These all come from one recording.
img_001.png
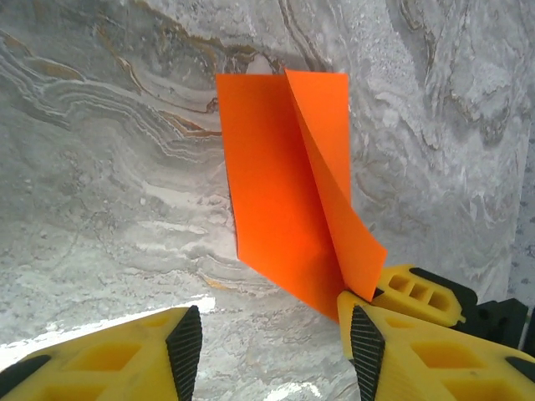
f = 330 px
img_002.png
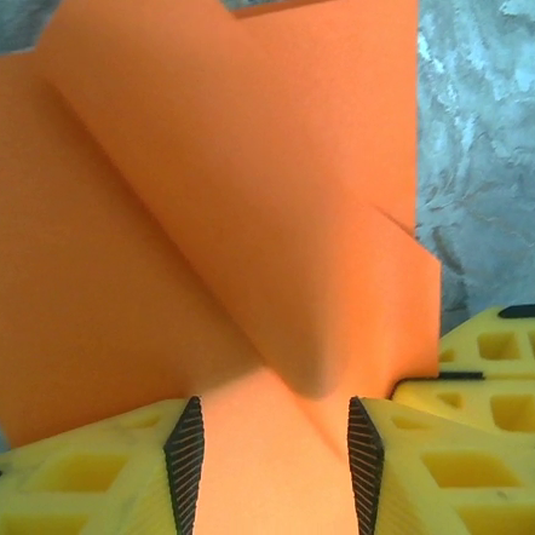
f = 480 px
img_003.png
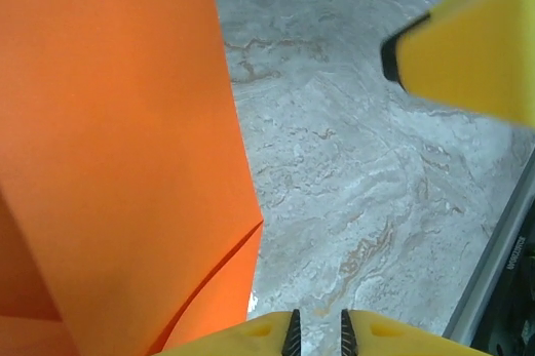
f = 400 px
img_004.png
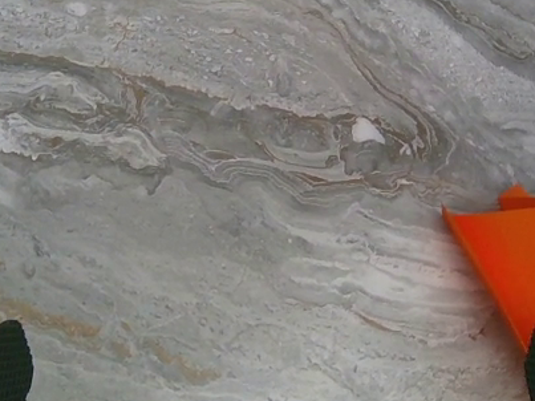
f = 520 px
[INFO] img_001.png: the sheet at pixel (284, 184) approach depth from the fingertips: 0.108 m
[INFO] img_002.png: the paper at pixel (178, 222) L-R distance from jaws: left: 0.016 m
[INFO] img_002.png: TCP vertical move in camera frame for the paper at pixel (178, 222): up
